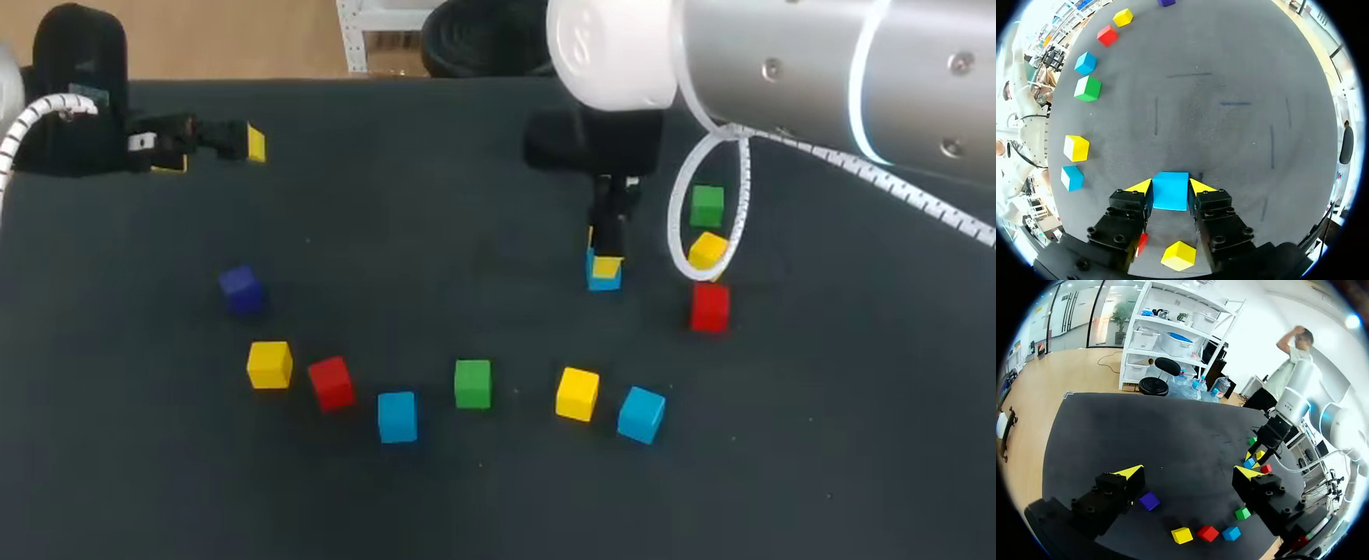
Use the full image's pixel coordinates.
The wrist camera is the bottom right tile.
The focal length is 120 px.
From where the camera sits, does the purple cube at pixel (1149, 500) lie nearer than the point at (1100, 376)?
Yes
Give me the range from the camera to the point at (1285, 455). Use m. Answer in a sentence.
From the viewpoint of this photo, the point at (1285, 455) is 0.574 m away.
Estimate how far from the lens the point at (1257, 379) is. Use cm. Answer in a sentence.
The point at (1257, 379) is at a depth of 234.5 cm.
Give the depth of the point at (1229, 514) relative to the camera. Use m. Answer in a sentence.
From the viewpoint of this photo, the point at (1229, 514) is 0.246 m away.
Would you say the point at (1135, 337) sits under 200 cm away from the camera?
Yes
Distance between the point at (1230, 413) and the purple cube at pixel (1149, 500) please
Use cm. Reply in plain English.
Straight-line distance, the point at (1230, 413) to the purple cube at pixel (1149, 500): 52.1 cm.
